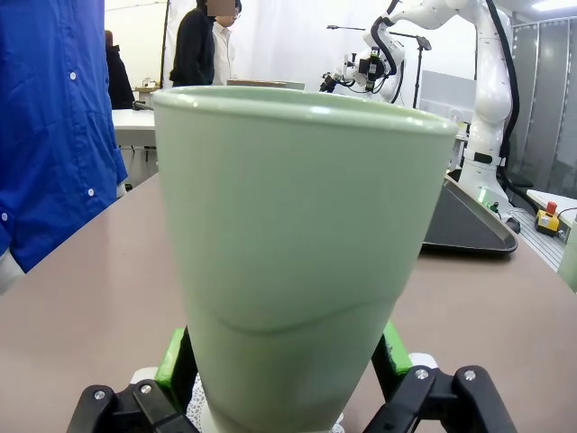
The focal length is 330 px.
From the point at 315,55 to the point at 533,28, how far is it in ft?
8.797

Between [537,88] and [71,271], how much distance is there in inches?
156.38

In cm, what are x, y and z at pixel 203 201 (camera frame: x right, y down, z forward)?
(-1.6, -0.4, 6.4)

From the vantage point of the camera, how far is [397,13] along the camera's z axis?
887 millimetres

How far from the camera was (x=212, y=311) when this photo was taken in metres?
0.079

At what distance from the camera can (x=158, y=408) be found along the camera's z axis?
0.081 meters

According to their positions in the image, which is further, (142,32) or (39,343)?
(142,32)

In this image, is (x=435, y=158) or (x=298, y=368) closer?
(x=435, y=158)

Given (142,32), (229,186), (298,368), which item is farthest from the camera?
(142,32)

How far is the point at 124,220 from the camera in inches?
12.71

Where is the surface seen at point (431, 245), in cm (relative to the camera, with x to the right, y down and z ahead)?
(15.6, 2.4, 32.2)

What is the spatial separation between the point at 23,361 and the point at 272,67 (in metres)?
3.185

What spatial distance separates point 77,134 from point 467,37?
3319 millimetres

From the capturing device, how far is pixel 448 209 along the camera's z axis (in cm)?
44.9

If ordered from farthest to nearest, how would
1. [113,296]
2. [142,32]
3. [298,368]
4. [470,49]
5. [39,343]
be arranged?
1. [142,32]
2. [470,49]
3. [113,296]
4. [39,343]
5. [298,368]

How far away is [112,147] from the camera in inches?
24.51

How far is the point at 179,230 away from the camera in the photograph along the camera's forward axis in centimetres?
7.3

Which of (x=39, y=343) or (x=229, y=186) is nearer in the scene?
(x=229, y=186)

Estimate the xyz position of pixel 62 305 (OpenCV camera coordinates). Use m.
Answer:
(-0.155, 0.058, 0.188)

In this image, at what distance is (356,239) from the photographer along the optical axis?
0.065 meters

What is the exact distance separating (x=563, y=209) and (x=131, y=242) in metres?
1.261

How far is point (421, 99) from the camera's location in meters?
2.208

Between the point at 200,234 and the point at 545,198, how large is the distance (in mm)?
1343
